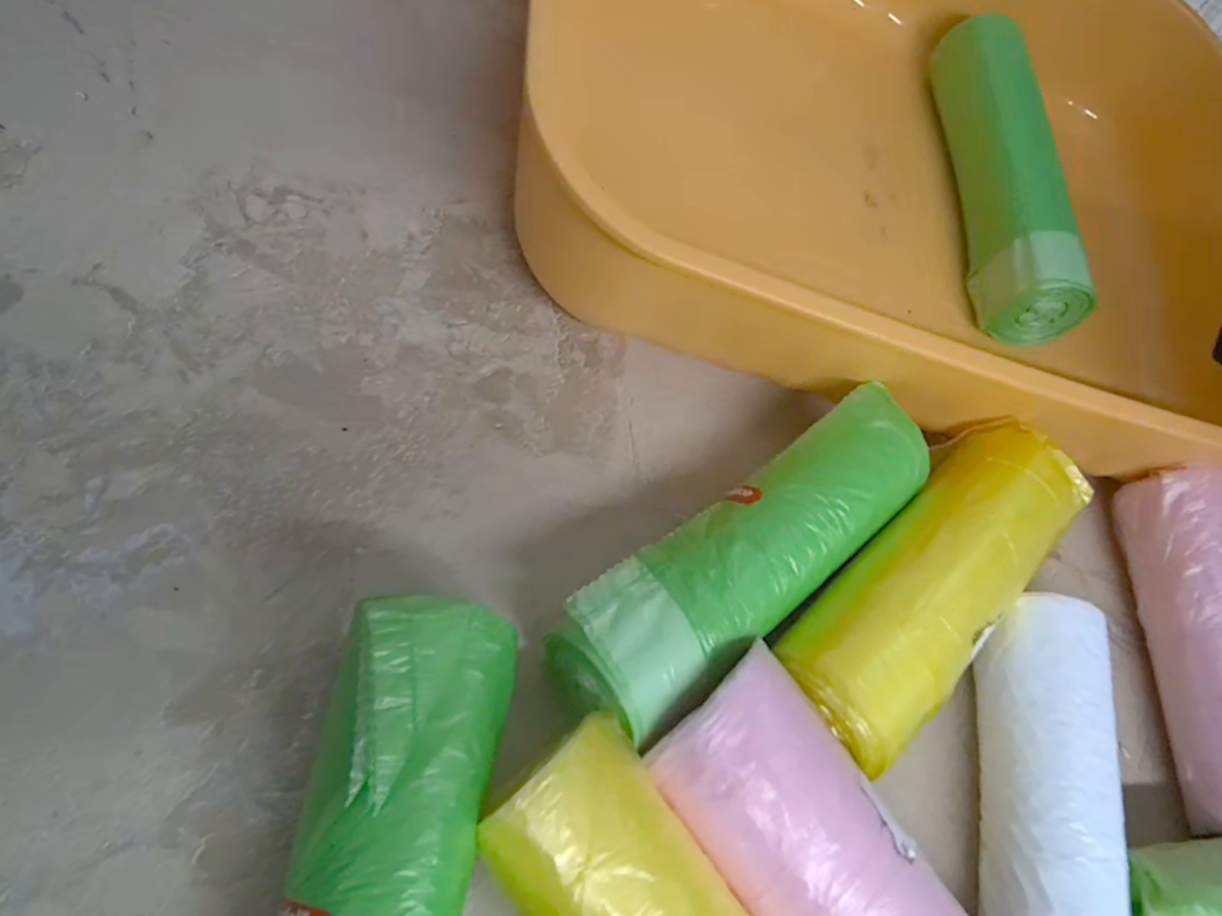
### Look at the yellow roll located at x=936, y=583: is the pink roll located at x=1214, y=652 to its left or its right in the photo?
Right.

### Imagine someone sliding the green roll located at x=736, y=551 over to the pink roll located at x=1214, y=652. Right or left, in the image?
Right.

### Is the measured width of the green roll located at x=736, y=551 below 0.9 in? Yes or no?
No.

